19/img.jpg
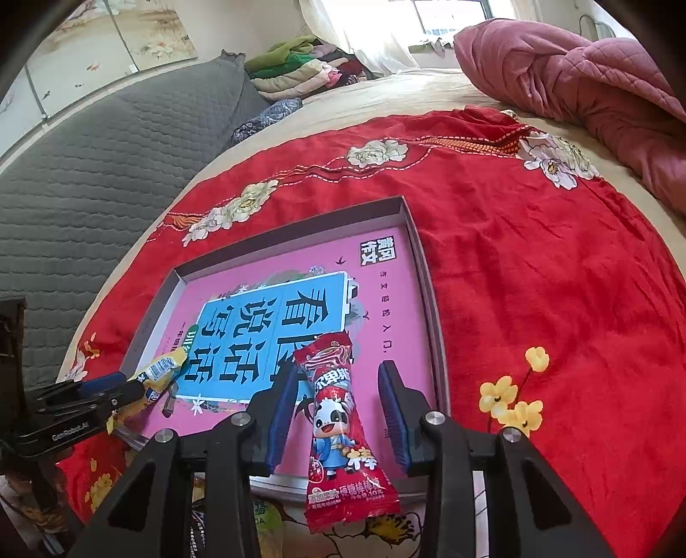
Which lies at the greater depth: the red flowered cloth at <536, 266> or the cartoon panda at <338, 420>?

red flowered cloth

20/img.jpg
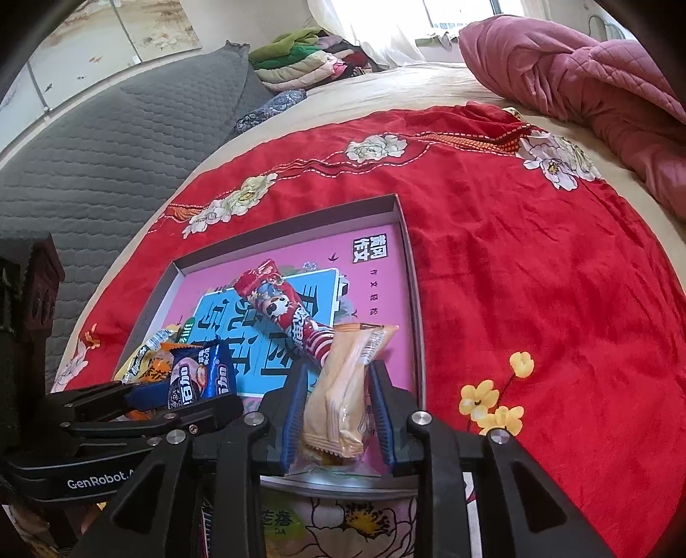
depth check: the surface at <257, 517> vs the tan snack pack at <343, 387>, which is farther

tan snack pack at <343, 387>

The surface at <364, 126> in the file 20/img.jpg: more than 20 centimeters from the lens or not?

Yes.

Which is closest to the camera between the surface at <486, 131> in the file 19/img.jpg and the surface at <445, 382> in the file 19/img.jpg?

surface at <445, 382> in the file 19/img.jpg

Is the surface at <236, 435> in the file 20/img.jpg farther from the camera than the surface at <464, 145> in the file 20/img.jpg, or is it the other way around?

surface at <464, 145> in the file 20/img.jpg

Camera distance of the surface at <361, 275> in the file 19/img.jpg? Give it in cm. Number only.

21.5

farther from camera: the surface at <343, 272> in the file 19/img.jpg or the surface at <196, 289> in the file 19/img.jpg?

surface at <196, 289> in the file 19/img.jpg

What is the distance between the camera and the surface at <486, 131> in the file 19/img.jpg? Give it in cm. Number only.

27.6

